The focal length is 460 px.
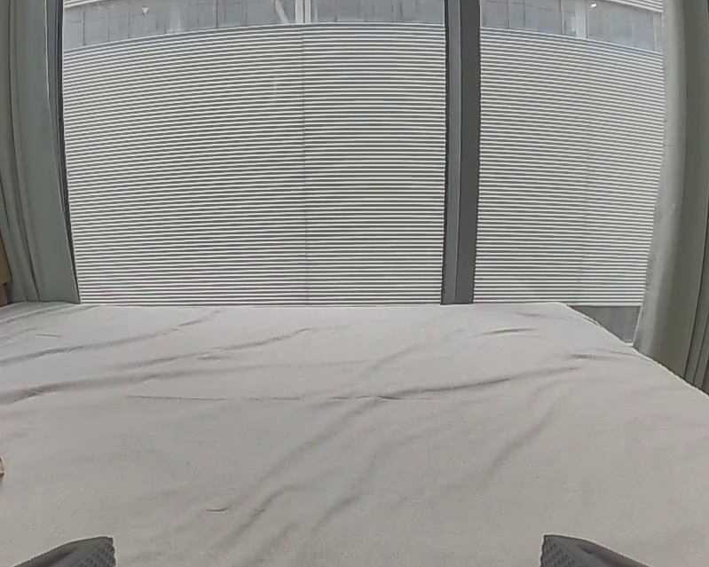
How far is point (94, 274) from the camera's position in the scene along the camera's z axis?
154.2 centimetres

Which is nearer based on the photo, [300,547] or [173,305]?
[300,547]

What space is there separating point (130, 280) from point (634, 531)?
5.321 feet

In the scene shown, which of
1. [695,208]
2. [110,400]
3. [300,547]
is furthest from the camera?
[695,208]

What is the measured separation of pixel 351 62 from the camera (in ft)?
4.889

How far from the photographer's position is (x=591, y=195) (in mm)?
1496

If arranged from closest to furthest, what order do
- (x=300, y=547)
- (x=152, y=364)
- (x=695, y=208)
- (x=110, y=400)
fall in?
(x=300, y=547), (x=110, y=400), (x=152, y=364), (x=695, y=208)

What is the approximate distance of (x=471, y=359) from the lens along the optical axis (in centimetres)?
101.3

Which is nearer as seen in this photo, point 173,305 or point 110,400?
point 110,400

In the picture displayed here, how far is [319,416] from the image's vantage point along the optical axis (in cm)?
74.7

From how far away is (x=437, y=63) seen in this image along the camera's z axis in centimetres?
150.7

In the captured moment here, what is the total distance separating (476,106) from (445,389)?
96.5cm

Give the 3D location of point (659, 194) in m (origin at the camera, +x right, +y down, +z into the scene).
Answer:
(1.054, -0.315, 1.420)

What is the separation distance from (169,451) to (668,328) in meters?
1.617

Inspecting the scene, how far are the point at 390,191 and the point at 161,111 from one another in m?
0.846

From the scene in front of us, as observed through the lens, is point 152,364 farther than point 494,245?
No

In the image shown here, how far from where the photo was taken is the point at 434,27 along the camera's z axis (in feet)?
4.864

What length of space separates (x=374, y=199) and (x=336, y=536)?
4.106ft

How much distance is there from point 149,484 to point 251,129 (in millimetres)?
1250

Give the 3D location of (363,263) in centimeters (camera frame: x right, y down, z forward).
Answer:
(3.1, -7.2, 161.3)

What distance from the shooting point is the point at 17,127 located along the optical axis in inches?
49.76

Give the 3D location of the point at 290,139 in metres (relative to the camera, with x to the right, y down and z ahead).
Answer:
(-0.214, -0.490, 1.524)

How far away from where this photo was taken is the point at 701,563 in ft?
1.240
